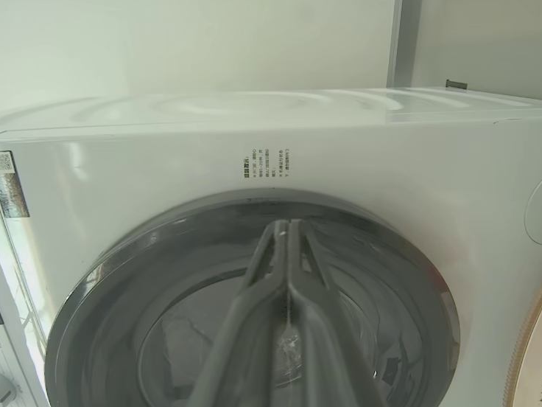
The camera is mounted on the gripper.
Prompt: The basket at (x=540, y=371) and the surface at (x=488, y=152): distance?
A) 250.3 cm
B) 29.4 cm
C) 122.6 cm
D) 60.1 cm
Response: B)

Prompt: does the basket at (x=540, y=371) sit further than 20 cm away from the lens
A) Yes
B) No
Response: A)

Prompt: Please compare the surface at (x=184, y=166) and the surface at (x=471, y=393) and say which is nearer to the camera.
A) the surface at (x=471, y=393)
B) the surface at (x=184, y=166)
Response: B)

Prompt: The surface at (x=274, y=182) is how far from the camera?
A) 39.5 cm
B) 59.5 cm
C) 26.3 cm
Response: A)

Prompt: How much distance separates the camera from the surface at (x=492, y=249)?
A) 85.9 cm
B) 30.6 cm
C) 60.9 cm
D) 43.2 cm
Response: D)

Prompt: From where this photo was taken, how far away is the surface at (x=488, y=152)?
A) 58.9 cm
B) 39.8 cm
Response: B)

Prompt: Could you estimate how far the surface at (x=509, y=245) is from the camera?
A) 14.9 cm
B) 25.3 cm
C) 43.2 cm
Response: C)

Prompt: Need depth of the surface at (x=357, y=51) from the camera.
A) 92.4 cm
B) 146.0 cm
Response: A)

